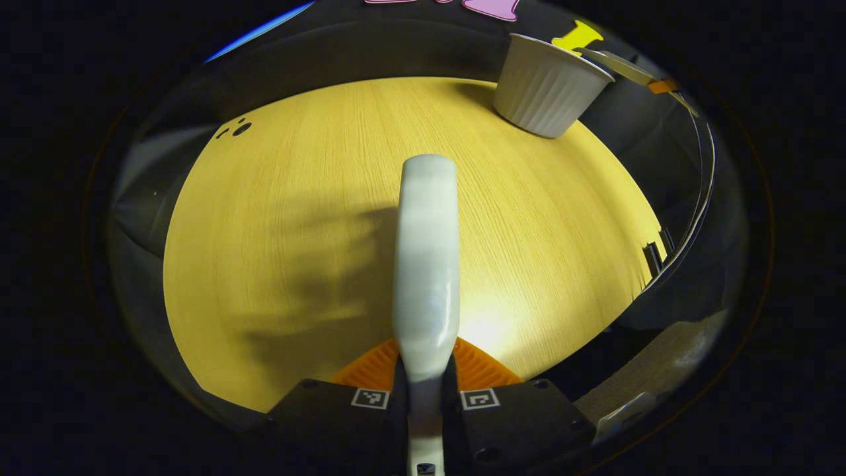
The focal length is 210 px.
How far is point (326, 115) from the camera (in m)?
0.258
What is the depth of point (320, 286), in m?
0.172
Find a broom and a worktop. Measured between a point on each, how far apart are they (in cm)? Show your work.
Broom: at (426, 264), depth ≈ 9.4 cm
Worktop: at (277, 217), depth ≈ 19.0 cm
Gap in the image plane ≈ 16.4 cm
Depth gap = 19.0 − 9.4 = 9.6 cm
Distance = √(gap in the image plane² + depth gap²) = √(16.4² + 9.6²) = 19.0 cm
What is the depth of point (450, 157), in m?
0.242
